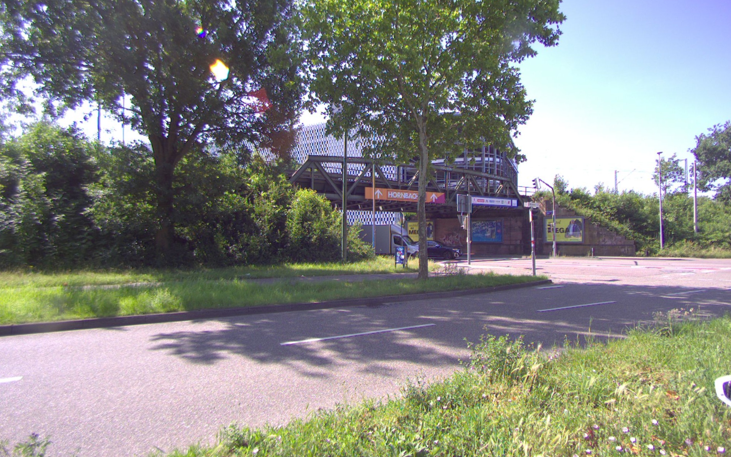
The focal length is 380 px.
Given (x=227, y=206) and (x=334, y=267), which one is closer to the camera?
(x=334, y=267)

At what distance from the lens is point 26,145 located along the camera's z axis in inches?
799

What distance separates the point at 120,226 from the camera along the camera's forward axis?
16.8m

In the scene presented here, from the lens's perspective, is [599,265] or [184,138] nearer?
[184,138]

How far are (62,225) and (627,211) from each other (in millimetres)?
50372

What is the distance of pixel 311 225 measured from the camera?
22459 millimetres

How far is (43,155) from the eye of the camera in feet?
65.6

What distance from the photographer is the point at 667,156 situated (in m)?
47.7

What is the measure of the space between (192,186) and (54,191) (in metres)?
7.98

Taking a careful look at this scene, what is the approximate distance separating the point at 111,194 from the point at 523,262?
24.3 metres

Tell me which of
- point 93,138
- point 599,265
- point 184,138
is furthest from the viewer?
point 599,265

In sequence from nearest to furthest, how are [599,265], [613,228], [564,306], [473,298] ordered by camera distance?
[564,306] < [473,298] < [599,265] < [613,228]

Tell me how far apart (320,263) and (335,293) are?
10.0 metres

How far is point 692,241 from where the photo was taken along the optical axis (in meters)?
38.4

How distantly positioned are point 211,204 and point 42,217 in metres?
7.94

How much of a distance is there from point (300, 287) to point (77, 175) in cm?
1674

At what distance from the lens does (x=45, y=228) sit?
1781 cm

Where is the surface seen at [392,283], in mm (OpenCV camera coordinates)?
(826, 1619, 11654)

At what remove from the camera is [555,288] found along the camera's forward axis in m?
12.2

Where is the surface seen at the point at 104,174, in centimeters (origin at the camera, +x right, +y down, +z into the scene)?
(-1227, -242, 1781)

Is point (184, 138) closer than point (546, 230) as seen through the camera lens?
Yes

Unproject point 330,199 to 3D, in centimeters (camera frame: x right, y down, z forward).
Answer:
(-323, -264, 3531)

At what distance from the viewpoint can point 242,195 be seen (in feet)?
81.3
